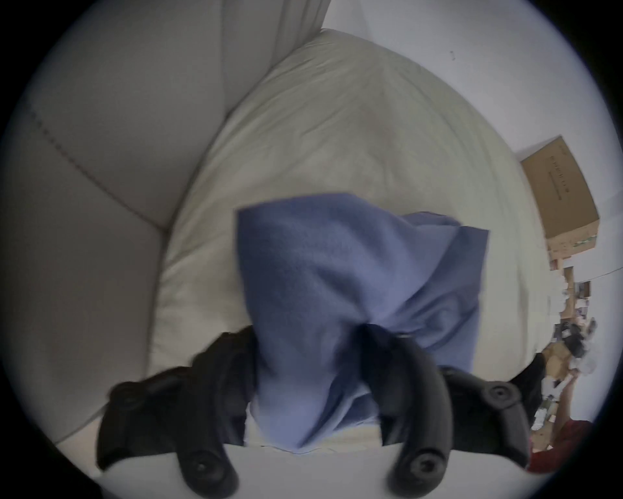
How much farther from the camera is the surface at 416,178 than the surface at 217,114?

It's 0.070 meters deeper.

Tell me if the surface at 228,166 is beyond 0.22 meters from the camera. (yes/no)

no

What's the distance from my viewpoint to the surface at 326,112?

It's roughly 0.200 meters from the lens.

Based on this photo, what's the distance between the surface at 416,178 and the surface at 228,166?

0.223 meters or so.

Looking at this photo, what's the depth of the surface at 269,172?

Looks like 0.161 meters.

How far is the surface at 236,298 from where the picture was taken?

Looks like 0.139 meters.

